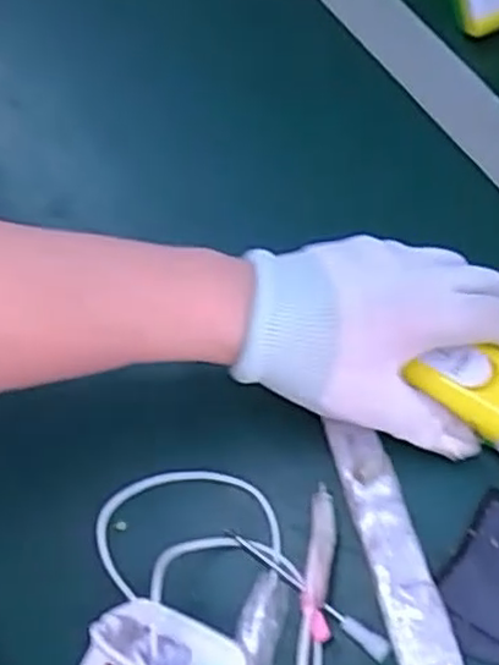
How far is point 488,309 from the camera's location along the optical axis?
1.160 ft

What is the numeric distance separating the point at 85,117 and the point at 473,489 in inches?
19.96

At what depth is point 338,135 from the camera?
24.59 inches

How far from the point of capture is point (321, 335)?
0.345m

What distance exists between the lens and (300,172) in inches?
26.30

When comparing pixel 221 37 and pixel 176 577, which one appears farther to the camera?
pixel 221 37

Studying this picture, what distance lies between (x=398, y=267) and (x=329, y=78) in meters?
0.270

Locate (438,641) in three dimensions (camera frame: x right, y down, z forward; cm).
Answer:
(8.1, 13.4, 32.6)

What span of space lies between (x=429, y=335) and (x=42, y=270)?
162 mm

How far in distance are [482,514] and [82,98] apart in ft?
1.731

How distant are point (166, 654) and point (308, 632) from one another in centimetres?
6.4

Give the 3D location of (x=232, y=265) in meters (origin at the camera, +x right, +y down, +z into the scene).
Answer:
(-0.006, -0.028, 0.361)

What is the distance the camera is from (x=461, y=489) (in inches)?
14.74

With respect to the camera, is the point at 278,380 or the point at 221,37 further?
the point at 221,37

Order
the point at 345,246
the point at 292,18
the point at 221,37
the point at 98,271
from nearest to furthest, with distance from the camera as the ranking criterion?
the point at 98,271
the point at 345,246
the point at 292,18
the point at 221,37

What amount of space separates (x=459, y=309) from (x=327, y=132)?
0.316m

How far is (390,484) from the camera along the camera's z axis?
373 mm

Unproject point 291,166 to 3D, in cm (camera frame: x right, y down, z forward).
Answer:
(3.8, -13.4, 66.7)

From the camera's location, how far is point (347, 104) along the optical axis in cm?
59.4

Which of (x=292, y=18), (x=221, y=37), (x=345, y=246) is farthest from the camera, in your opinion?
(x=221, y=37)

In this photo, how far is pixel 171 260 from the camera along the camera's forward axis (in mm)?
354

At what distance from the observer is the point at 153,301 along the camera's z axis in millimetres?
337

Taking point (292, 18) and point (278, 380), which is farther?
point (292, 18)
